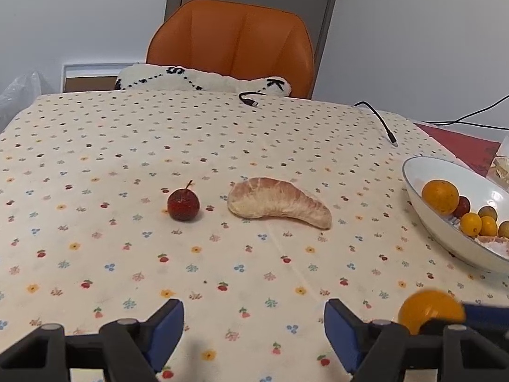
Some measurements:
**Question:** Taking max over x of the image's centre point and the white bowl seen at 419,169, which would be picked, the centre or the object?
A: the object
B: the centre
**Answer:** A

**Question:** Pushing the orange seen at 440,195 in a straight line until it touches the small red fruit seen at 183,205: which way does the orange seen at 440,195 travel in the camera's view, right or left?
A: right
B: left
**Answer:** B

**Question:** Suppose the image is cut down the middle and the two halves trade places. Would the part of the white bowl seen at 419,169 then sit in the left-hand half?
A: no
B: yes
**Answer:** B

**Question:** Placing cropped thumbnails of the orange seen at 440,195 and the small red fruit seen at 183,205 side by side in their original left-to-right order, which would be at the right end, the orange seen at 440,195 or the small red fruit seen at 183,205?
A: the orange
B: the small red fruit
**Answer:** A

